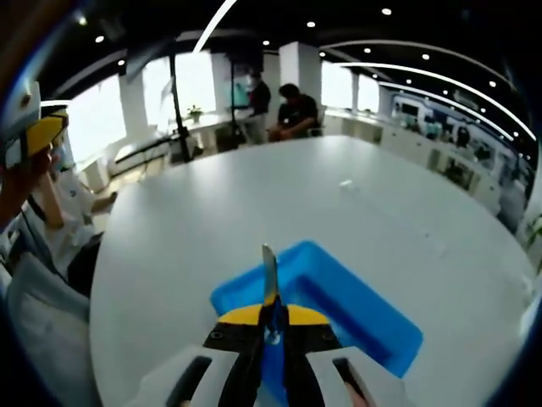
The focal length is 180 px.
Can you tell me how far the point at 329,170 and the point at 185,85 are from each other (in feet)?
12.867

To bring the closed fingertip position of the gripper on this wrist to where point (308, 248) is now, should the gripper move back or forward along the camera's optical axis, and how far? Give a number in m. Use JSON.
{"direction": "forward", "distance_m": 0.066}

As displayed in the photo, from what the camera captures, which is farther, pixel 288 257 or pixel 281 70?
pixel 281 70

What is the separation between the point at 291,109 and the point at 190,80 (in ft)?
8.762

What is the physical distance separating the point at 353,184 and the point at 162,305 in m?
0.467

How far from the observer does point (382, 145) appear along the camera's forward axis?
200.9 centimetres

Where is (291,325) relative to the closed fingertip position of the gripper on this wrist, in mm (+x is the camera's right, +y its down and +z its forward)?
(5, -10, -51)

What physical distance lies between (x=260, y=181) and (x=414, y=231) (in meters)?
0.366

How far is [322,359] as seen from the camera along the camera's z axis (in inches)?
1.87

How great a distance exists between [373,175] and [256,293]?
483mm

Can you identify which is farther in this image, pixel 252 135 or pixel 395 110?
pixel 395 110

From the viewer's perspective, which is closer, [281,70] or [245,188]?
[245,188]

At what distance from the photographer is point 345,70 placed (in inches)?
137.21

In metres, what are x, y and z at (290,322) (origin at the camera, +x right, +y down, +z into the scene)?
(0.009, 0.051, 0.077)

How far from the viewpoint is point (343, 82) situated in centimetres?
370.0

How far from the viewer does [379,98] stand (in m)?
4.313

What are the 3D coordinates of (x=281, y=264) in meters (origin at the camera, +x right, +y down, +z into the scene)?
(0.009, 0.049, 0.184)

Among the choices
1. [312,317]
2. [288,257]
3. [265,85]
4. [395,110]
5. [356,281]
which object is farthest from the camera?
[395,110]

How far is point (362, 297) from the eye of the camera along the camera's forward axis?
0.474 feet

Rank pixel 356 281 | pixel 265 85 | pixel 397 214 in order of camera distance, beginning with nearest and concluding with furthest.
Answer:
1. pixel 356 281
2. pixel 397 214
3. pixel 265 85

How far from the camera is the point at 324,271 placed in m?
0.182

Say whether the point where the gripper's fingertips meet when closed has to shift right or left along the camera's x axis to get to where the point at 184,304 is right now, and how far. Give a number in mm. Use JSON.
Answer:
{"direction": "left", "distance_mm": 113}

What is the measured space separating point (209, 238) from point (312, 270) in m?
0.169

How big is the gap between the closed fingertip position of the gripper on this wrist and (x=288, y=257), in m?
0.064

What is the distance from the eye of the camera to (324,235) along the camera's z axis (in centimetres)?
27.8

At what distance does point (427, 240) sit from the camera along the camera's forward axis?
249 millimetres

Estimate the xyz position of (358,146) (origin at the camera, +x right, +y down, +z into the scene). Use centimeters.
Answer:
(41.1, -34.0, 74.9)
